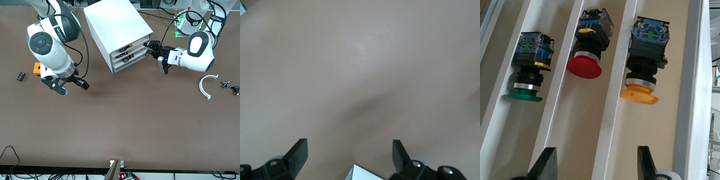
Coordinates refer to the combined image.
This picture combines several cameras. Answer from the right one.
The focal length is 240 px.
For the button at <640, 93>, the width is 1.5 centimetres.
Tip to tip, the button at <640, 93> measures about 3.3 centimetres.
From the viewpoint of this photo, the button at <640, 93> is 21.8 centimetres away.
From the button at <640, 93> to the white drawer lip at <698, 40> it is 6.8 centimetres.
